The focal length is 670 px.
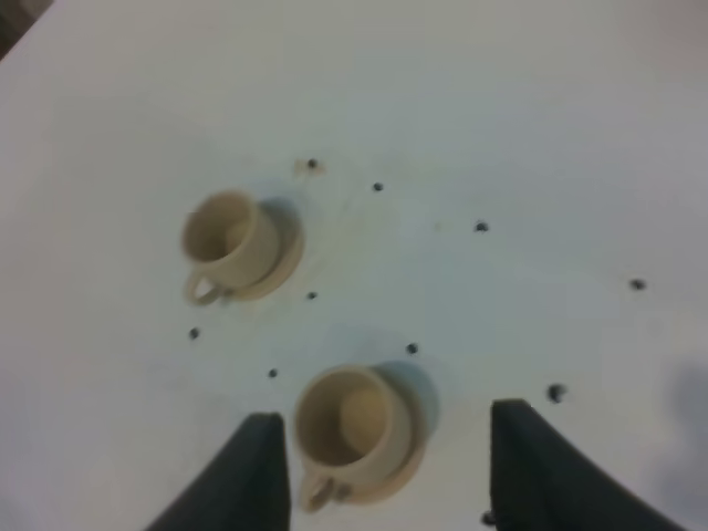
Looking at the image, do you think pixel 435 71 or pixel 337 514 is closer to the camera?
pixel 337 514

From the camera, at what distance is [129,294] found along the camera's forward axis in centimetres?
47.7

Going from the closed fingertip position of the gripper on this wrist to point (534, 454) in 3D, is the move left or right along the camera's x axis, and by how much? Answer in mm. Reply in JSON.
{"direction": "right", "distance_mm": 22}

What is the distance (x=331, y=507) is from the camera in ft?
1.18

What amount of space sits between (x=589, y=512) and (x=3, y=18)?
43.86 inches

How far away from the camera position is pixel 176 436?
1.356 ft

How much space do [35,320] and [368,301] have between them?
0.851ft

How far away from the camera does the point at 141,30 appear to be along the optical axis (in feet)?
1.99

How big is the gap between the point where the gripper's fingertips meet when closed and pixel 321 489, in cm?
24.0

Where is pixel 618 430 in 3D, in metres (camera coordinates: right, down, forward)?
(0.127, 0.079, 0.328)

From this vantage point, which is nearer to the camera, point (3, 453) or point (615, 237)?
point (615, 237)

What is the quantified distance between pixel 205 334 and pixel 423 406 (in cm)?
15.7

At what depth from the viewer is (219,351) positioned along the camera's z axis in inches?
16.90

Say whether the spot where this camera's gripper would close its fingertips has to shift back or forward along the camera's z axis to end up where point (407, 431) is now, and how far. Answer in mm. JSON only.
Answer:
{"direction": "forward", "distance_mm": 228}

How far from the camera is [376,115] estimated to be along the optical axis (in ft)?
1.54

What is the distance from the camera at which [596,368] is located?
1.130ft

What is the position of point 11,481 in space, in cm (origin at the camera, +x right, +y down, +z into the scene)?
(-22.5, 14.0, 44.3)

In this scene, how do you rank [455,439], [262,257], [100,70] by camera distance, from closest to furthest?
1. [455,439]
2. [262,257]
3. [100,70]

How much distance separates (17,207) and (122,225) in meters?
0.12

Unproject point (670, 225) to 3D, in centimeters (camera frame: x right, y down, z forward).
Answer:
(16.8, -2.2, 36.3)

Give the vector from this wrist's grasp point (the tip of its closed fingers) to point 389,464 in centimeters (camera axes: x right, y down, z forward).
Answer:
(1.4, 6.9, 21.8)

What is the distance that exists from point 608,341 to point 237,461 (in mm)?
291

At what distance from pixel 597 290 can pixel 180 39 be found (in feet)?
1.35

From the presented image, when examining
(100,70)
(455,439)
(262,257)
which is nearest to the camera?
(455,439)

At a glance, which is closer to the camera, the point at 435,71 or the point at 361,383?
the point at 361,383

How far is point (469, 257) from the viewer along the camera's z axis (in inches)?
15.58

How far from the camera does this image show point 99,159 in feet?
1.81
